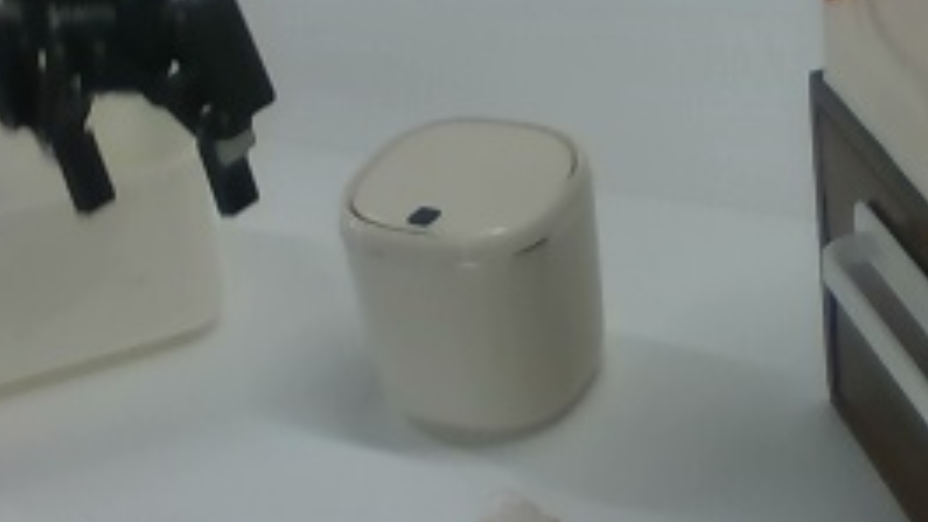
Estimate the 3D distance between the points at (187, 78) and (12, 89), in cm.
10.2
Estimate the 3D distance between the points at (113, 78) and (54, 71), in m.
0.030
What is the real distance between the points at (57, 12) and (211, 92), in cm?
8.7
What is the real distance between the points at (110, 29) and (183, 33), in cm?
4.4
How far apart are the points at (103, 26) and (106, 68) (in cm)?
1.8
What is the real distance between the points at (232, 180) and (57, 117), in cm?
9.6
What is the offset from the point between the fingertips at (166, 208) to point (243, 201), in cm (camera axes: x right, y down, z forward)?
4.0, -0.2, -3.9
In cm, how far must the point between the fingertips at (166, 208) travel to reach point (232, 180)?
5.7
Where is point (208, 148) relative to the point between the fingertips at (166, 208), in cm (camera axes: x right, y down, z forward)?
2.6, -2.4, -5.0
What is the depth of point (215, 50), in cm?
89.5
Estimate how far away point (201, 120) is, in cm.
91.5
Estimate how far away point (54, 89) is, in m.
0.950
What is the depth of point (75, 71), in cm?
94.6
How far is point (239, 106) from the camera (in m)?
0.904
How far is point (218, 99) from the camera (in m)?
0.902
